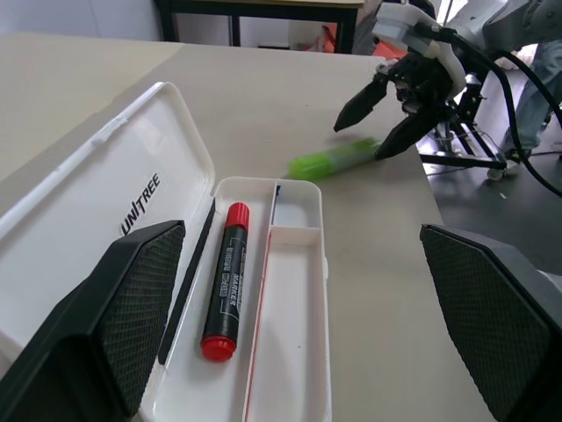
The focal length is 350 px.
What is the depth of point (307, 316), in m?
0.193
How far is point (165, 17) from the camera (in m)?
1.146
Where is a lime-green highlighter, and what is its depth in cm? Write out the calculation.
Location: (317, 166)
Opposite edges: (331, 148), (337, 171)
Apparent span = sqrt((337 - 331)^2 + (171 - 148)^2) = 24 px
Real span: about 2.2 cm
Depth = focal length * real span / apparent span = 350 * 2.2 / 24 = 32.1 cm
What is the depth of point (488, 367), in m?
0.072
